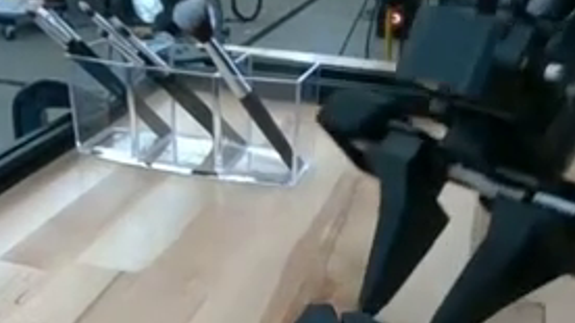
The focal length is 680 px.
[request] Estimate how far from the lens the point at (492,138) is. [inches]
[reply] ~11.9 in
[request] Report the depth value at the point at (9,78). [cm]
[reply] ~336.3 cm
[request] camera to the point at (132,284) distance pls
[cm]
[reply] ~36.7 cm
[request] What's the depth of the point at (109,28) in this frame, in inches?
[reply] ~18.7 in
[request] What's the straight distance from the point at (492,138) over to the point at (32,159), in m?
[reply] ~0.341 m
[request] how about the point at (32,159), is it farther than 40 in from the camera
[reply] no
